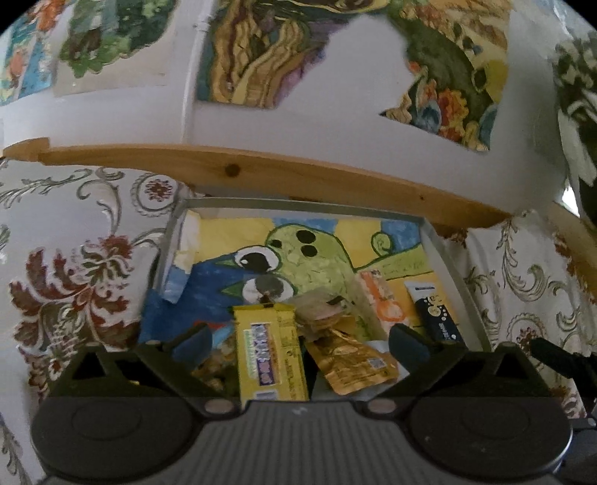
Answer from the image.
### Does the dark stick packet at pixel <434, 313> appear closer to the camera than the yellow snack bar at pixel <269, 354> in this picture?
Nope

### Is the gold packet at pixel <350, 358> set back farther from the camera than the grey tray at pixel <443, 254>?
Nope

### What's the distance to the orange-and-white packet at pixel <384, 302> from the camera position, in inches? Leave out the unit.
10.4

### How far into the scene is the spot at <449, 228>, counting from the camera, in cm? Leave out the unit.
40.6

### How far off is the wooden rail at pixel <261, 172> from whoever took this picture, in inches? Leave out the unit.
13.8

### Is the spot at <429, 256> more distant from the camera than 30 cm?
Yep

